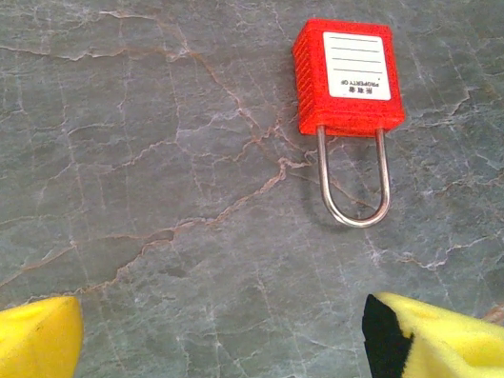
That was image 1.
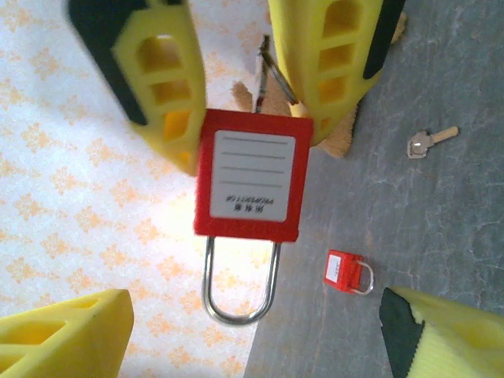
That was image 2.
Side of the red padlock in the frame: right.
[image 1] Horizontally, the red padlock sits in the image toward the right.
